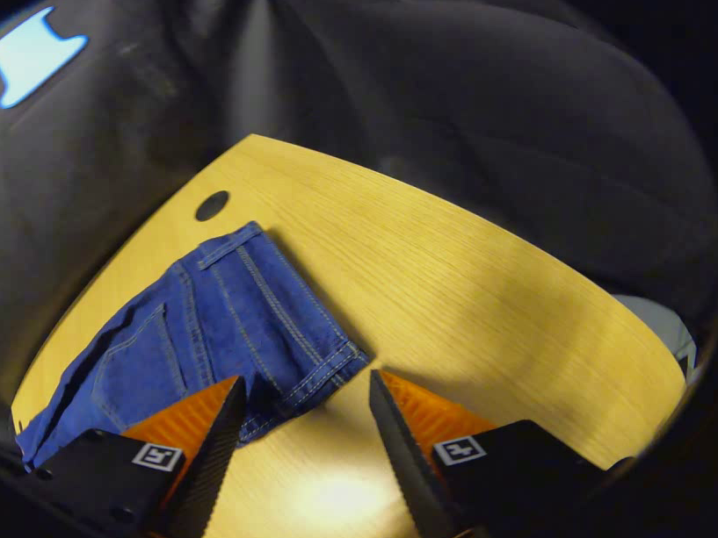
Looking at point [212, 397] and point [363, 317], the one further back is point [363, 317].
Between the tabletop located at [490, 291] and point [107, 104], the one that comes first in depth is the tabletop located at [490, 291].
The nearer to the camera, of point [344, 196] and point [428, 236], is point [428, 236].
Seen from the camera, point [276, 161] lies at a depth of 31.8 cm.
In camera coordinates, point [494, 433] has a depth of 6.7 cm.
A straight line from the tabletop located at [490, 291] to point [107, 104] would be 49.1 cm long.
